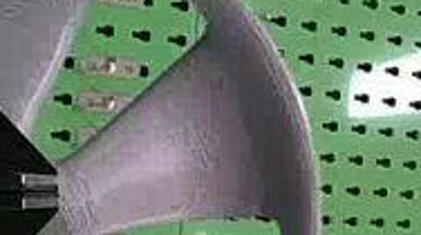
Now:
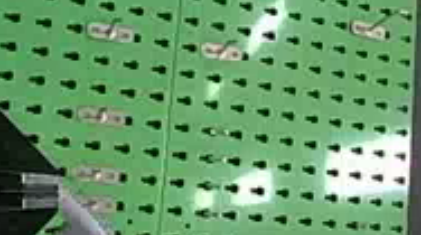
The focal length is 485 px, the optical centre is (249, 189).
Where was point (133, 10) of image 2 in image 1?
out of view
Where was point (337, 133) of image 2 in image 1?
[399, 22]
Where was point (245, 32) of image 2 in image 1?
out of view
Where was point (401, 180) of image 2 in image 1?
out of view
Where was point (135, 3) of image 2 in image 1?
out of view
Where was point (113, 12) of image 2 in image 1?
out of view
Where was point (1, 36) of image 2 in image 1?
out of view
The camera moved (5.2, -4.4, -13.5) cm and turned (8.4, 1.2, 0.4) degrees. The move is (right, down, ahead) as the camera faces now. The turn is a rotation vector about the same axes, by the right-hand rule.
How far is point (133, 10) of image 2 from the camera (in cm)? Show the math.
Same point in image 1: out of view, so can't triangulate
Depth ≈ 85.6 cm
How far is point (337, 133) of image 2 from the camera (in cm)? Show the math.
Same point in image 1: (399, 22)
Lens distortion: small
Corrected for the turn = (399, 22) rotated by (-8.4, -1.2, -0.4) degrees = (382, 98)
Parallax in x = 382 - 337 = 45 px
Pixels from centre = 382 - 249 = 133 px
Depth = (focal length × move right - pixels from centre × move ahead) / parallax = (485 × 5.2 - 133 × (-13.5)) / 45 = (2522 - (-1795.5)) / 45 = 4317.5 / 45 = 95.9 cm
